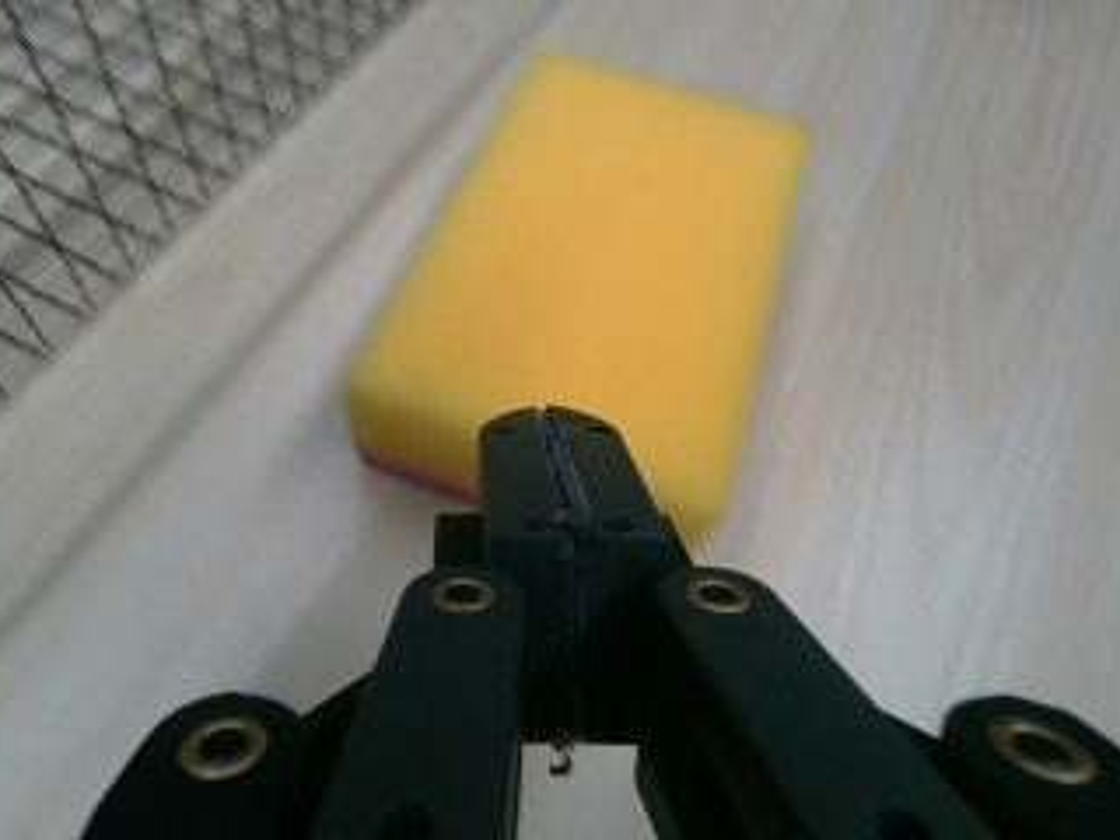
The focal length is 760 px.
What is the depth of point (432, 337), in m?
0.14
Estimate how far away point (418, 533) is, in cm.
15.3
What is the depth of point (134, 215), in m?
0.19
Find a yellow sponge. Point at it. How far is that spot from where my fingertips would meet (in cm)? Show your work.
Where the fingertips would meet: pixel (541, 470), depth ≈ 11.4 cm
Yellow sponge: pixel (582, 302), depth ≈ 15.0 cm
Ahead = object depth - fingertip depth = 15.0 - 11.4 = 3.6 cm
Right of the fingertips ≈ 1.1 cm
Down from the fingertips ≈ -3.1 cm
Straight-line distance = √(ahead² + right² + down²) = √(3.6² + 1.1² + (-3.1)²) = 4.9 cm
